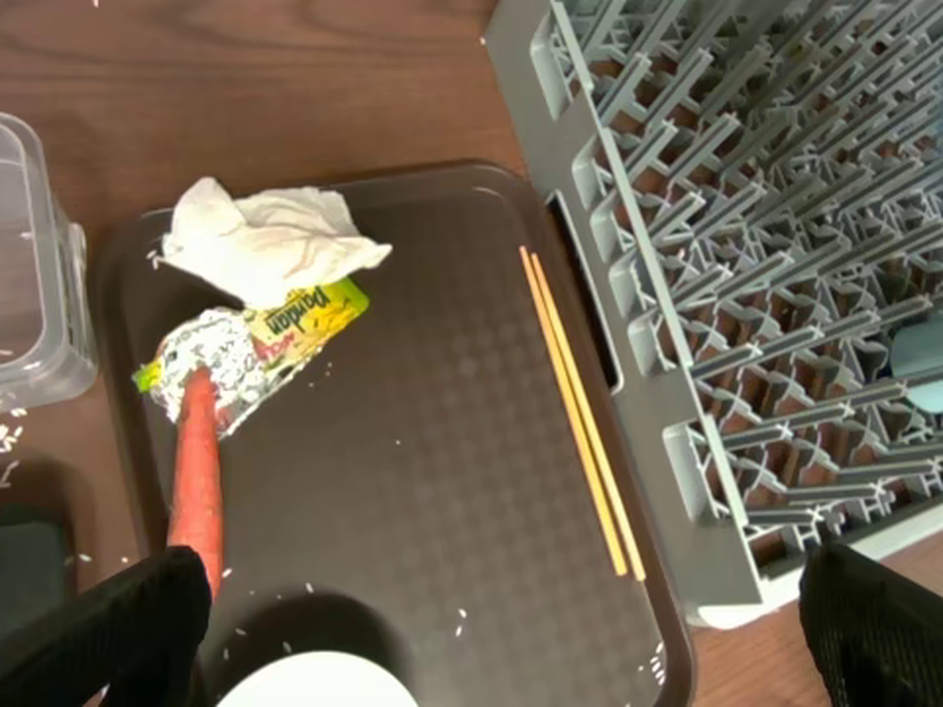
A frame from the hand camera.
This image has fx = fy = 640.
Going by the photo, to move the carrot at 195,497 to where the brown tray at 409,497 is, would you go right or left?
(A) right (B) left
A
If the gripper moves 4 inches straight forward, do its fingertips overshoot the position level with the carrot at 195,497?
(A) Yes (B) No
B
